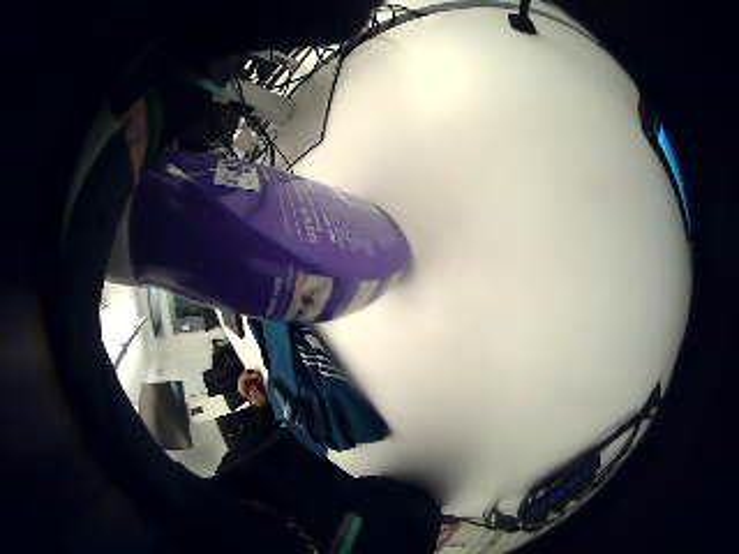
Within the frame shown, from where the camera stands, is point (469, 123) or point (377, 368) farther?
point (377, 368)

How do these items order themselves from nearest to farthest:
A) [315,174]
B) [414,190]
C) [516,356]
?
[516,356] → [414,190] → [315,174]

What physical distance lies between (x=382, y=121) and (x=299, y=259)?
0.535ft

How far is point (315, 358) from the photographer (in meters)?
0.181

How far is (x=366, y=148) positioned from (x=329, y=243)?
0.421 ft

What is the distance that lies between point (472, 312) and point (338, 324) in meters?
0.130

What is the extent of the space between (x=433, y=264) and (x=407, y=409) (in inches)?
5.27

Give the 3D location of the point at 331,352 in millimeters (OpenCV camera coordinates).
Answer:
(-50, 98, 185)

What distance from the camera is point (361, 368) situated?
0.159 metres

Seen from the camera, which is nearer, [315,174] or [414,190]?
[414,190]

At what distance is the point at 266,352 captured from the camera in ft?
0.906

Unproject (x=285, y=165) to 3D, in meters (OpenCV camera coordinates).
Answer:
(-0.143, -0.163, 0.233)

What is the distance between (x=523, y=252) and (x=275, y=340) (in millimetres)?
285

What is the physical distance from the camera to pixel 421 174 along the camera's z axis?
4.76 inches

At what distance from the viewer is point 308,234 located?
7.1 centimetres

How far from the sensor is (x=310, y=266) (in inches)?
2.70

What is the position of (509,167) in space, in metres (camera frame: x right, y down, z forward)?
(0.086, -0.064, 0.083)

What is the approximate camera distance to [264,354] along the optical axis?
279 millimetres

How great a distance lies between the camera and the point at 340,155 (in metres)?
0.170

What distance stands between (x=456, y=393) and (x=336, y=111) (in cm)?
32.7

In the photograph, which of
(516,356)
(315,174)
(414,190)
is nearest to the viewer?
(516,356)

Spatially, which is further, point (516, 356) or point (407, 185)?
point (407, 185)

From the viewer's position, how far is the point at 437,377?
114 millimetres
